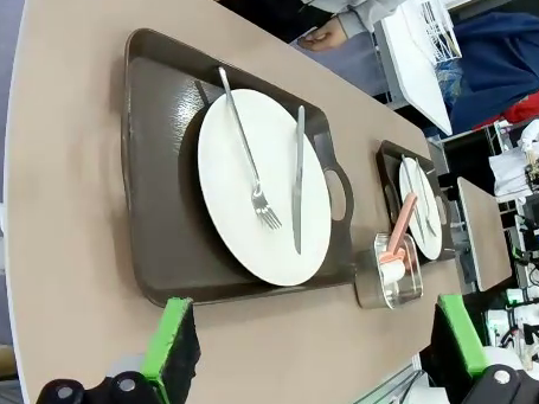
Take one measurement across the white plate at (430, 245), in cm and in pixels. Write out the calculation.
Real size ~ 25.2 cm
Edges: (408, 158), (434, 258)
Apparent size = sqrt((434 - 408)**2 + (258 - 158)**2) = 103 px
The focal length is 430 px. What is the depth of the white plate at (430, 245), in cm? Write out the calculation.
Depth = focal length * real size / apparent size = 430 * 25.2 / 103 = 105.2 cm
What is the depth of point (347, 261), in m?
0.66
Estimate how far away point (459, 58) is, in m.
1.87
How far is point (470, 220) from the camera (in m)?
2.18
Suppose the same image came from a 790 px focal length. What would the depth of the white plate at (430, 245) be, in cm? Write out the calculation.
Depth = focal length * real size / apparent size = 790 * 25.2 / 103 = 193.3 cm
